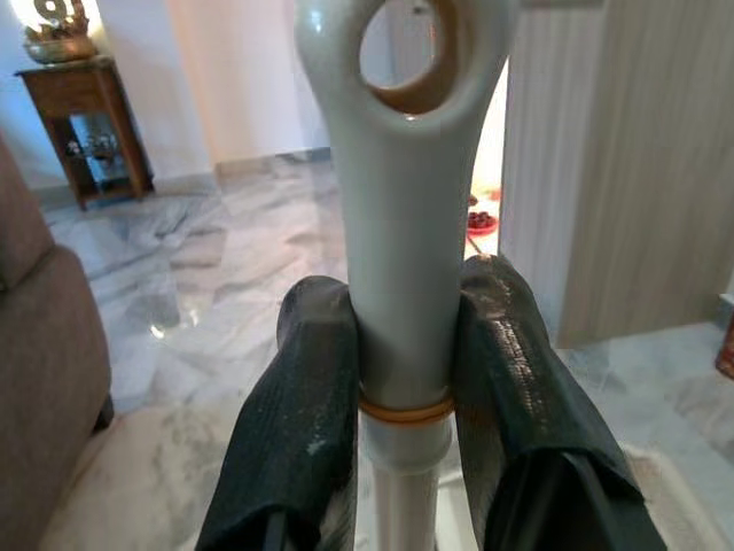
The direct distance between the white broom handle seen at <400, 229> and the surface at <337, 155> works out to 0.6 inches.
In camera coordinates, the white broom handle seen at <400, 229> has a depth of 2.8 inches.
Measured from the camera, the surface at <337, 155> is 2.7 inches away.
